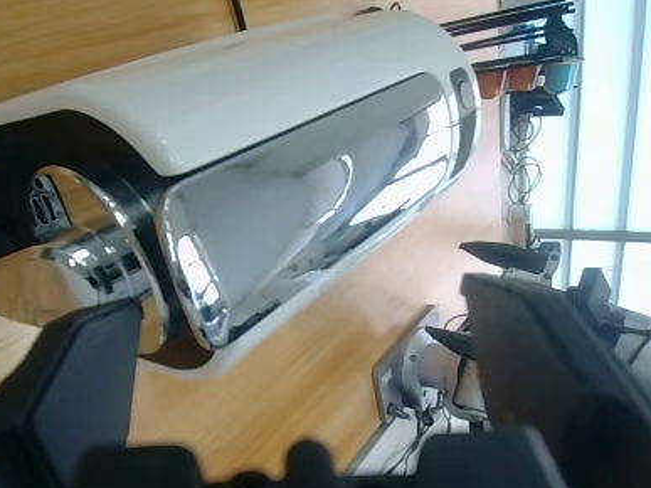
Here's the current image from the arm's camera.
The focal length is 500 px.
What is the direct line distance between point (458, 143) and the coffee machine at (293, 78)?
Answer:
Approximately 104 mm.
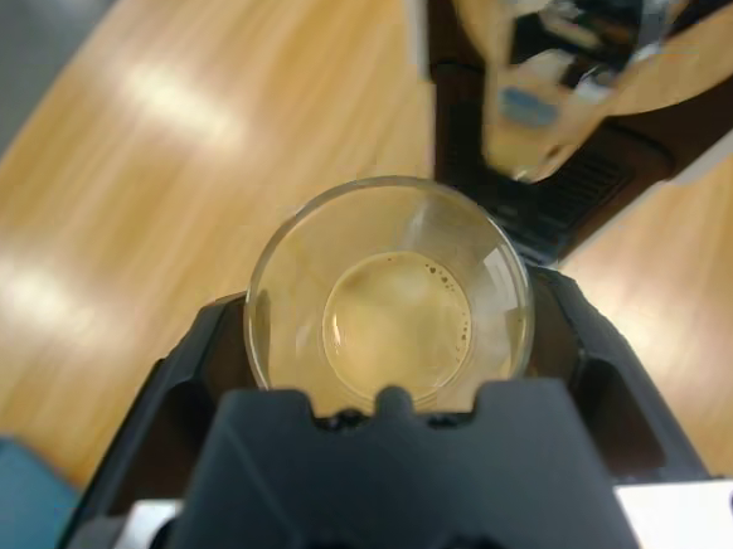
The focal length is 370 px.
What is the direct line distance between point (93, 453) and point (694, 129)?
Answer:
Approximately 339 mm.
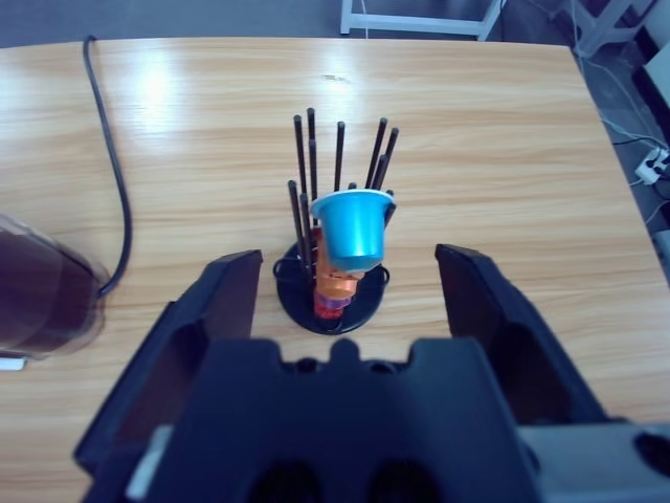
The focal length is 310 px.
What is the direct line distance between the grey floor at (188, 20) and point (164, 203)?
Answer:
Approximately 1667 mm.
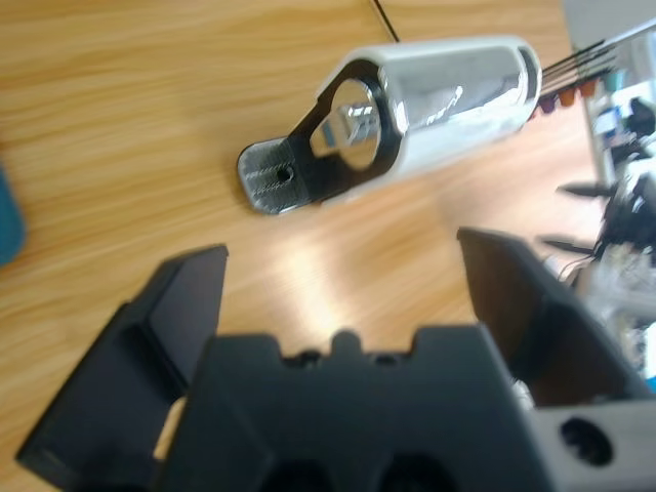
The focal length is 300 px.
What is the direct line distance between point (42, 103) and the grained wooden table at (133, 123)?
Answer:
Approximately 78 mm.
